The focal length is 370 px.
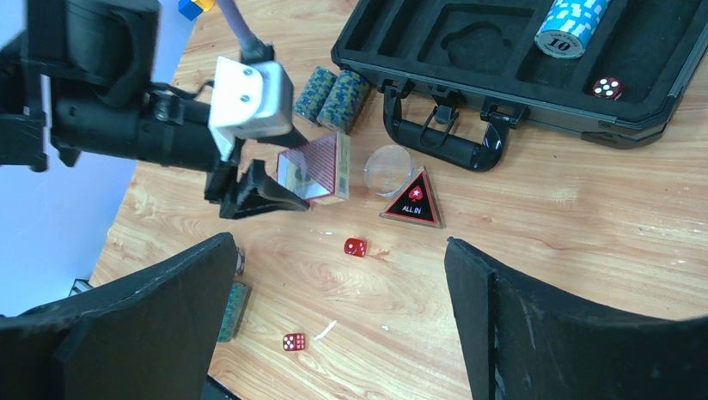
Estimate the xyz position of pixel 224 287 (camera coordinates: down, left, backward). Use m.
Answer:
(0.033, 0.048, -0.136)

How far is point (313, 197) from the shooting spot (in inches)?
14.17

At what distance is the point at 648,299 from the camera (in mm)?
259

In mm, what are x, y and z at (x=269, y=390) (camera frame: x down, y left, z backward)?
(211, 93, -406)

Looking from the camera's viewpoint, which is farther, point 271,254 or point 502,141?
point 271,254

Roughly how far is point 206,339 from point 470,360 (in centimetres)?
8.5

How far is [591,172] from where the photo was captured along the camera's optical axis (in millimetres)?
302

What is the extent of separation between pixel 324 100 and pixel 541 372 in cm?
43.0

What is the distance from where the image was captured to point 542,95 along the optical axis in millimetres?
287

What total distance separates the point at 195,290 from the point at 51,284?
790 mm

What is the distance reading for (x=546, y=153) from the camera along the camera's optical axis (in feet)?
1.065

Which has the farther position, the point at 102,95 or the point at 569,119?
the point at 569,119

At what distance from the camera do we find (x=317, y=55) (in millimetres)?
533

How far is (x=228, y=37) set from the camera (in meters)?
0.686

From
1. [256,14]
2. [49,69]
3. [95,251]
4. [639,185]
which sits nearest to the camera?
[49,69]

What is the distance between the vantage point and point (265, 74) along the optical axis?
22.9 cm

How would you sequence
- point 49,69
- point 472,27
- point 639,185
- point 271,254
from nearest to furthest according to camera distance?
1. point 49,69
2. point 639,185
3. point 472,27
4. point 271,254

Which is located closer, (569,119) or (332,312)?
(569,119)

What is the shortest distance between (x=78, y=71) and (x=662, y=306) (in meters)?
0.420

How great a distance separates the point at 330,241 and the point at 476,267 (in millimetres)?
321

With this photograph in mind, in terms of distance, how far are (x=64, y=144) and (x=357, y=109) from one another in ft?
0.945

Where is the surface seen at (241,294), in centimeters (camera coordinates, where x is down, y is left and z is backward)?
(11.6, 13.8, -44.9)

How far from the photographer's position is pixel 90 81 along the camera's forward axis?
0.782ft
